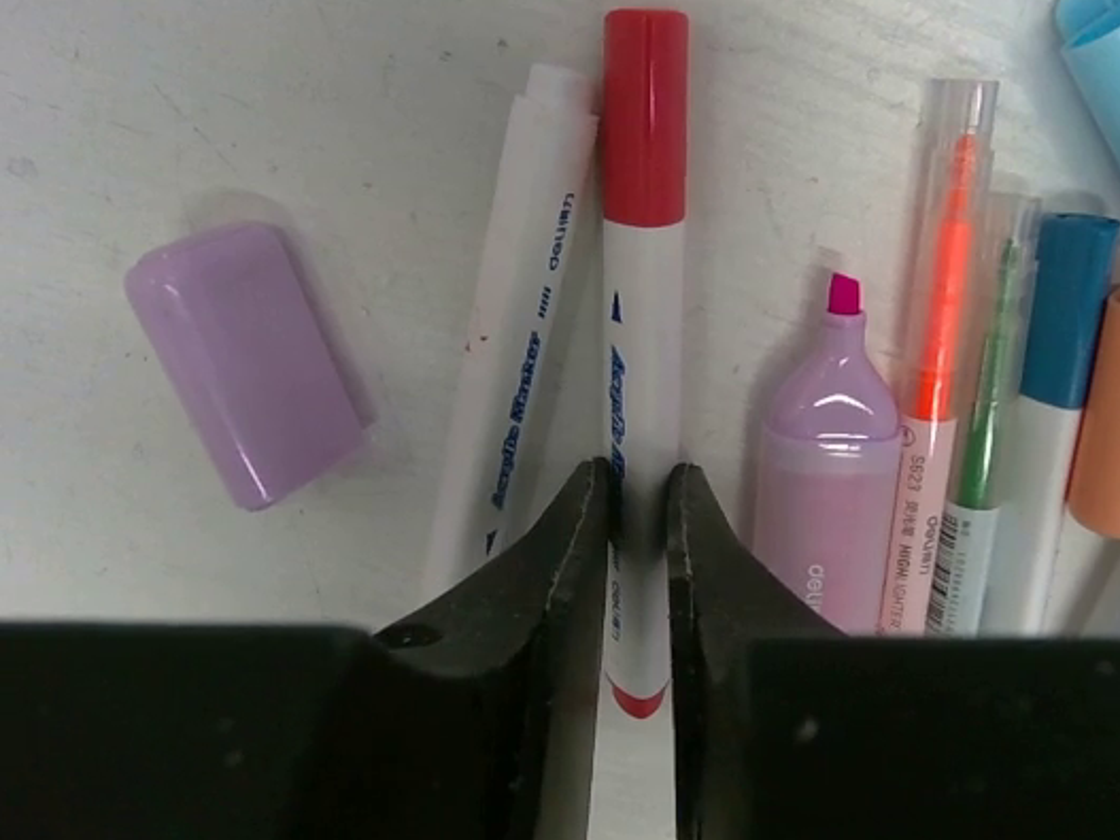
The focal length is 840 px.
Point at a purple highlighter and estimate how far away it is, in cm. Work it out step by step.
Position in the image: (827, 456)
Edge pixels: (760, 443), (897, 459)
Span in pixels = √((897 − 760)² + (459 − 443)²) = 138 px
True span ≈ 2.3 cm
Depth = focal length × true span / span in pixels = 840 × 2.3 / 138 = 14.0 cm
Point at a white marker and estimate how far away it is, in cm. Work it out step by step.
Position in the image: (519, 296)
Edge pixels: (468, 328), (548, 342)
Span in pixels = √((548 − 468)² + (342 − 328)²) = 81 px
True span ≈ 1.3 cm
Depth = focal length × true span / span in pixels = 840 × 1.3 / 81 = 13.5 cm
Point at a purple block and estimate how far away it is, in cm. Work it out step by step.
Position in the image: (249, 364)
Edge pixels: (192, 235), (313, 479)
Span in pixels = √((313 − 192)² + (479 − 235)²) = 272 px
True span ≈ 4.0 cm
Depth = focal length × true span / span in pixels = 840 × 4.0 / 272 = 12.4 cm
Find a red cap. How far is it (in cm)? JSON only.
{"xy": [647, 118], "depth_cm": 11.9}
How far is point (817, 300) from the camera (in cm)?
13.9
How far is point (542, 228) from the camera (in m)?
0.127
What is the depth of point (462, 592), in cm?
9.0
